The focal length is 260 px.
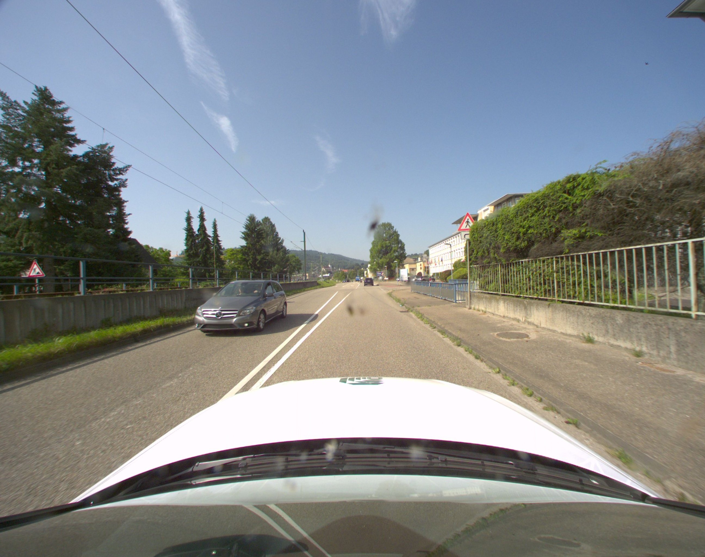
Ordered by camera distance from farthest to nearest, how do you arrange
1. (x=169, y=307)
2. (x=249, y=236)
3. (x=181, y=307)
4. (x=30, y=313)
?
(x=249, y=236), (x=181, y=307), (x=169, y=307), (x=30, y=313)

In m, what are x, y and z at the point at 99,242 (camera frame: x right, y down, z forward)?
(-22.02, -2.89, 22.53)

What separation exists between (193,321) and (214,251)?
43.1 m

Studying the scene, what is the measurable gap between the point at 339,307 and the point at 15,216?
25.9 m

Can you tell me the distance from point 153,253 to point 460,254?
71527 mm

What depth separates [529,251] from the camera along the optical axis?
22.8 ft

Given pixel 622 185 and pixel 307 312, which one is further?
pixel 307 312

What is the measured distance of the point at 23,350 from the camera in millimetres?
5007

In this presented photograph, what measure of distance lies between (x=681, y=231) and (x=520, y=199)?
3636 mm

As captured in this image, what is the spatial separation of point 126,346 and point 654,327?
34.1 feet

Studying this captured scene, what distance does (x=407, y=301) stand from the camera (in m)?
16.4

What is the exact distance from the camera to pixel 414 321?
9474 mm

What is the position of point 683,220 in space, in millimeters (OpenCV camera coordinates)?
(4589, -784, 3715)

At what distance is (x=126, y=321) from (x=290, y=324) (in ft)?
16.4

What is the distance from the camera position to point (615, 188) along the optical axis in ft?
14.9

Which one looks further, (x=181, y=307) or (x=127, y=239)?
(x=127, y=239)

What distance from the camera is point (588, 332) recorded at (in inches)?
202

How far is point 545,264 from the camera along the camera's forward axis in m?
6.51

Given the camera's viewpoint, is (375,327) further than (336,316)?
No

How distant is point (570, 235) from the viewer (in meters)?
5.47

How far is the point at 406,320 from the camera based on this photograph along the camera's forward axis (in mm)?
9805

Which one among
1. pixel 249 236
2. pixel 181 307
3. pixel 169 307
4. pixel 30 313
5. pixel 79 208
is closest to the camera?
pixel 30 313

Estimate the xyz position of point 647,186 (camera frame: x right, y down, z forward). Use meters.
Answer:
(4.49, -1.37, 4.08)
